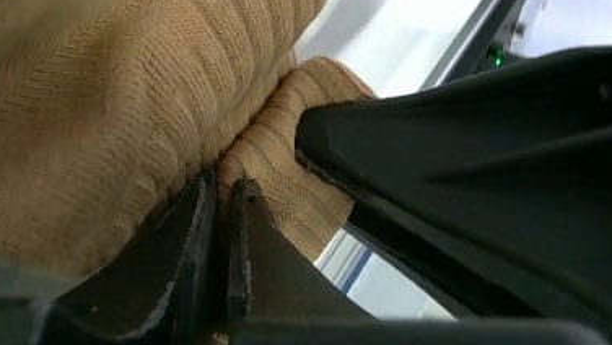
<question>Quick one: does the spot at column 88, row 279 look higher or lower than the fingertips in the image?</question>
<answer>Lower</answer>
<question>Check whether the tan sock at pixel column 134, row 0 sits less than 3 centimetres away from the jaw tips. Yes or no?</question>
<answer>No</answer>
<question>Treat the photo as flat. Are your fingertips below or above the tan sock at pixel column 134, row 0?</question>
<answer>Below</answer>
